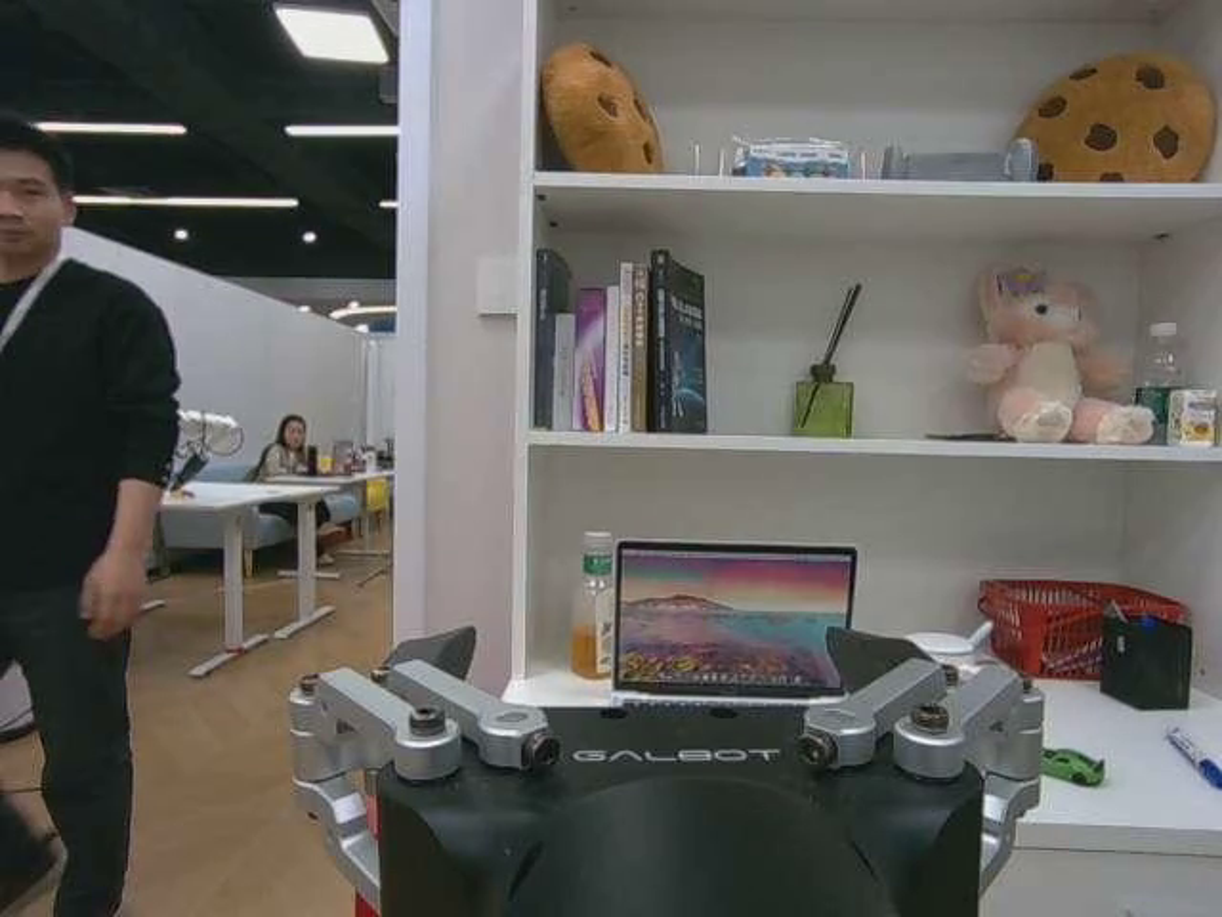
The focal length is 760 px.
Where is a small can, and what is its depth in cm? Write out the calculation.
Pixel: (1190, 419)
Edge pixels: (1192, 390), (1192, 446)
Apparent size = 446 - 390 = 56 px
Actual size ≈ 7.7 cm
Distance = focal length · actual size / apparent size = 760 · 7.7 / 56 = 104.5 cm
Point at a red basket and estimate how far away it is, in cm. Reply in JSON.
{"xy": [1045, 619], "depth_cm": 107.3}
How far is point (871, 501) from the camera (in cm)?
125.0
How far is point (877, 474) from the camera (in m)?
1.246
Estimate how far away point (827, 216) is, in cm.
109.3
